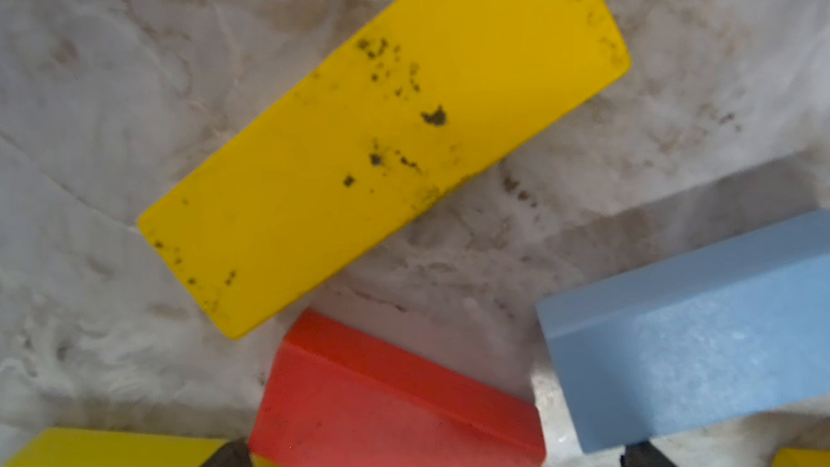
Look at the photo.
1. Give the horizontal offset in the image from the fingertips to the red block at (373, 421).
0.5 in left
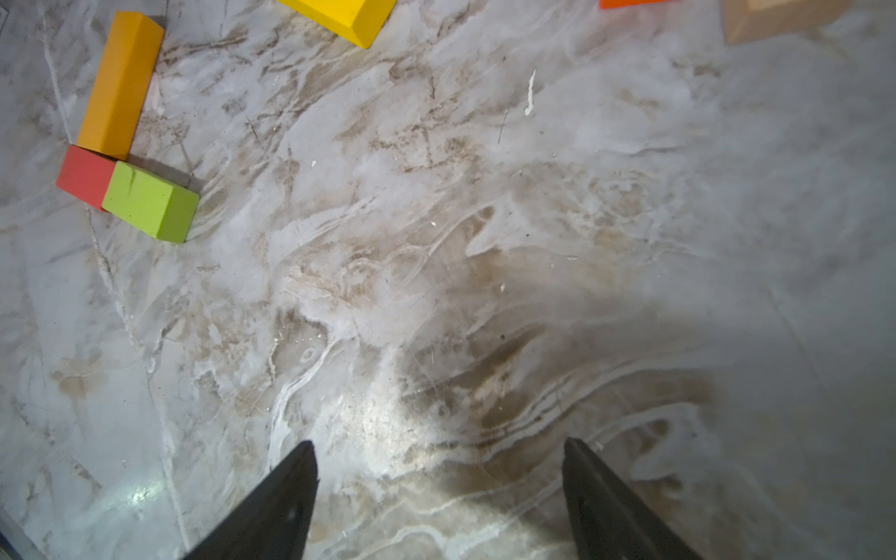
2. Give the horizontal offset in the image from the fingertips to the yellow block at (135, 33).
8.0 in left
